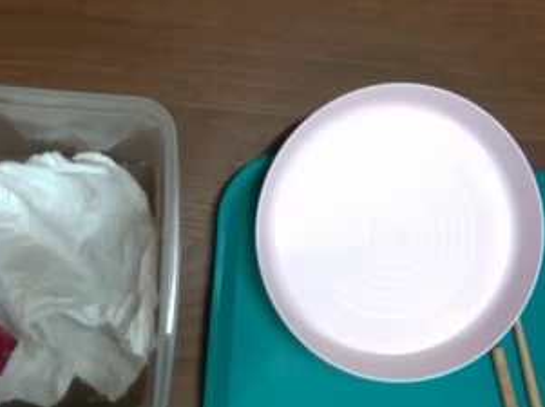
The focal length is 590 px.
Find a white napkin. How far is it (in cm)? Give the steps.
Location: (51, 250)
Edges: (18, 399), (28, 162)
Size in the image = √((28 - 18)² + (399 - 162)²) = 237 px
Actual size ≈ 14.0 cm
Depth = focal length × actual size / size in the image = 590 × 14.0 / 237 = 34.9 cm
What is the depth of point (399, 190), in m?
0.390
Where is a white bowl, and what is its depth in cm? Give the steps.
Location: (401, 212)
Edges: (401, 84), (401, 380)
Size in the image = 380 - 84 = 296 px
Actual size ≈ 18.9 cm
Depth = focal length × actual size / size in the image = 590 × 18.9 / 296 = 37.7 cm
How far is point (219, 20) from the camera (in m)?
0.406
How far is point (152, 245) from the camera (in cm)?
36.1
